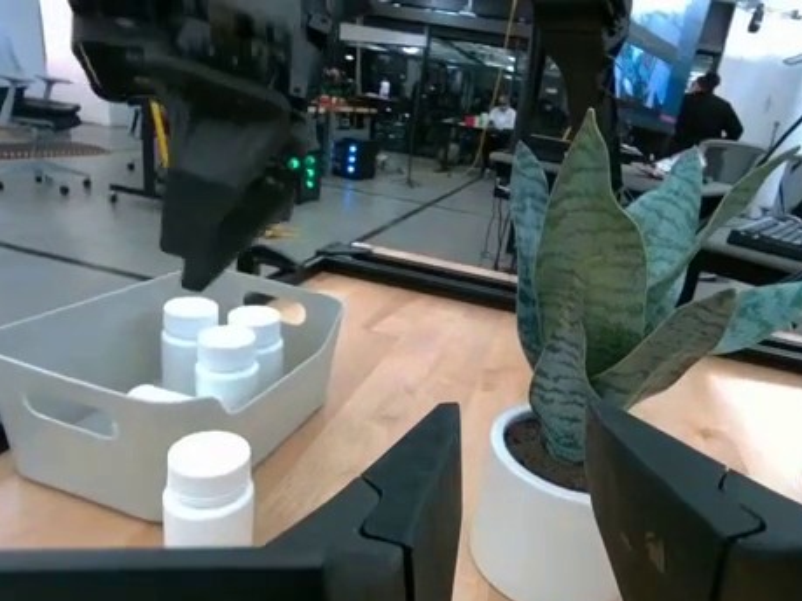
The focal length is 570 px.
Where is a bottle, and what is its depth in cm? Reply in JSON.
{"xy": [210, 490], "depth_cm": 24.5}
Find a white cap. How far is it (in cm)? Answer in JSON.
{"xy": [191, 313], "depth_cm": 39.2}
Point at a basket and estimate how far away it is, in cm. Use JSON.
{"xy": [70, 357], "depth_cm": 35.0}
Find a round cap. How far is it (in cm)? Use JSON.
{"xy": [207, 455], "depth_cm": 25.5}
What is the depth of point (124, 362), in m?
0.402
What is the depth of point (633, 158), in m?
1.467
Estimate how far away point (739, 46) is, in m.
4.473
